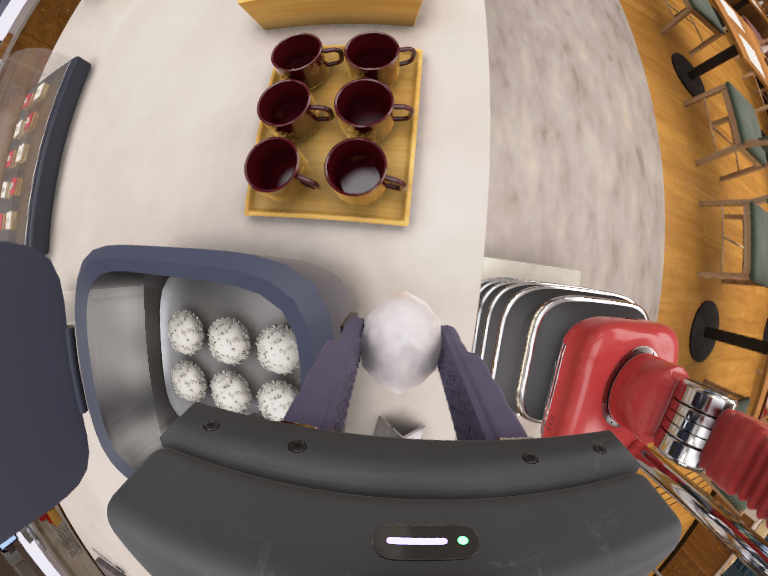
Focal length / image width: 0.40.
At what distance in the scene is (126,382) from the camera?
31.8 cm

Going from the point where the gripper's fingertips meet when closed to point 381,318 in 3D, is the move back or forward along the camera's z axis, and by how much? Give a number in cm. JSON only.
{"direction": "back", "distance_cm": 3.3}

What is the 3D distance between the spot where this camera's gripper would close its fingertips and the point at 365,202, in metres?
0.23

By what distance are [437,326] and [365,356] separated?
0.05 meters

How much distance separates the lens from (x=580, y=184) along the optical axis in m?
1.22

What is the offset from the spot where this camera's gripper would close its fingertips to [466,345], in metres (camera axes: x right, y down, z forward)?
(0.110, 0.051, 0.228)

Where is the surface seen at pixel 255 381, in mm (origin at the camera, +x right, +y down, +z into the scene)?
(-191, 139, 413)

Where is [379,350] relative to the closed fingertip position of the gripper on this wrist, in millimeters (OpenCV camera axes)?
(-14, 1, -39)

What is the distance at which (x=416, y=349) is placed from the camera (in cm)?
16.5

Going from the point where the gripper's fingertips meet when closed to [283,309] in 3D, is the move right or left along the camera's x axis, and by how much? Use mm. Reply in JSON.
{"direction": "left", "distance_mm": 93}

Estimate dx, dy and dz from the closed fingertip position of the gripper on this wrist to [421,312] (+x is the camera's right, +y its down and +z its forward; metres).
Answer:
(0.011, -0.020, -0.029)

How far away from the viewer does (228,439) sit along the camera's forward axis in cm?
6.2

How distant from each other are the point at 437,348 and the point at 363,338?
0.04 meters

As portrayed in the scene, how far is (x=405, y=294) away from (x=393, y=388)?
2.25 inches

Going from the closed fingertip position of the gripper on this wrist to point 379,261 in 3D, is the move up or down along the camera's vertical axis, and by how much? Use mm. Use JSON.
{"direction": "up", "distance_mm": 71}

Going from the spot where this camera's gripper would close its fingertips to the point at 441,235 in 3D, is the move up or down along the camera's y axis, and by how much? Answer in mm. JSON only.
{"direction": "up", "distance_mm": 108}

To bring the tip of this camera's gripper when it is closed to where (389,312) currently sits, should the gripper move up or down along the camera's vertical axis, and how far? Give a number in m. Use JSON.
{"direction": "up", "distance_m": 0.020}

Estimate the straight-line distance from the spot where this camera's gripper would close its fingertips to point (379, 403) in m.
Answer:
0.28

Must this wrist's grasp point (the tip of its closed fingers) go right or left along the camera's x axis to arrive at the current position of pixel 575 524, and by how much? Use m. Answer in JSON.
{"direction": "right", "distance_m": 0.028}

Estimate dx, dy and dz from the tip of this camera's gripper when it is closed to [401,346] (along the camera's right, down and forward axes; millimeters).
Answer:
(-2, -2, -41)
